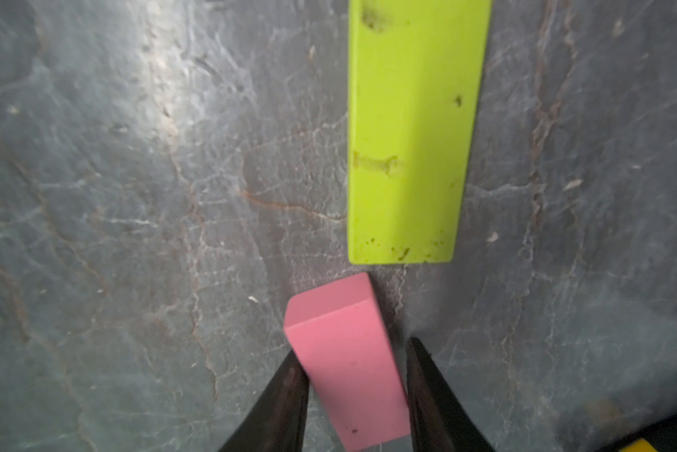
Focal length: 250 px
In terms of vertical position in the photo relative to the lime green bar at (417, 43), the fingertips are further down.
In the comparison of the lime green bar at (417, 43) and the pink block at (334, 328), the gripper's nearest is the pink block.
